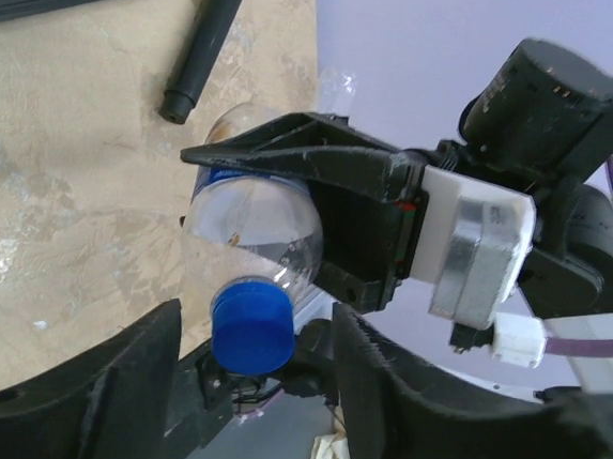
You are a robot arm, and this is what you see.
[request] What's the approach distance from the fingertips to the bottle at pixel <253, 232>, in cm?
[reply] The bottle at pixel <253, 232> is 3.5 centimeters ahead.
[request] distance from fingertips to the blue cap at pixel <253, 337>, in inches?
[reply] The gap is 0.4 inches.
